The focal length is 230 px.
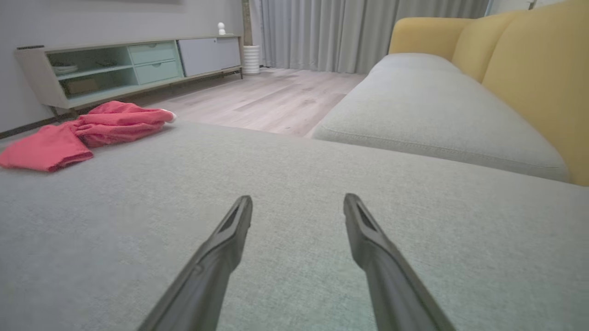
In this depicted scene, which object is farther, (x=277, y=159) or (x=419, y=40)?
(x=419, y=40)

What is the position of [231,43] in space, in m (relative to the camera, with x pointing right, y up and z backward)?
(-0.747, 1.645, -2.631)

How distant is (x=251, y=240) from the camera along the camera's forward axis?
19.8cm

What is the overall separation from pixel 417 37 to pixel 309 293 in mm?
2814

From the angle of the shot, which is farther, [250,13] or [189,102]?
[250,13]

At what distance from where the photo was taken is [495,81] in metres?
1.013

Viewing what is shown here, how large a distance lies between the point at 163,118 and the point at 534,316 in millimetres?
550

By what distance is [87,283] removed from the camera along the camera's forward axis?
0.566 ft

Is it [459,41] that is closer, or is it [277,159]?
[277,159]

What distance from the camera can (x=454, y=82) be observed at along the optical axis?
921 millimetres

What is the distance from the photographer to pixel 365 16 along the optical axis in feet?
9.729

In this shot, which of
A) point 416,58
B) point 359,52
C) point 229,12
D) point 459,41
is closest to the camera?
point 416,58

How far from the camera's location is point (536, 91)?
0.651m

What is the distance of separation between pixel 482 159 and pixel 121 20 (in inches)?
102.73

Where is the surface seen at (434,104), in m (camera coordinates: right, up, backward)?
(0.382, 0.219, -0.614)

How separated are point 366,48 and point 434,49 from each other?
1218mm

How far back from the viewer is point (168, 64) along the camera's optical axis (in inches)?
78.78

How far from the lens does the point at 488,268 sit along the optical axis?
0.173 m

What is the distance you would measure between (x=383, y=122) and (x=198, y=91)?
237.7 centimetres

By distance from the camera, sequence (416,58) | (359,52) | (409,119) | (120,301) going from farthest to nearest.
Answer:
1. (359,52)
2. (416,58)
3. (409,119)
4. (120,301)

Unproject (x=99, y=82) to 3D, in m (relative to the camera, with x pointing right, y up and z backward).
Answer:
(-1.495, 0.771, -1.670)

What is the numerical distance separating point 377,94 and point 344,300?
69.8cm

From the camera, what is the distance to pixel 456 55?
1921mm
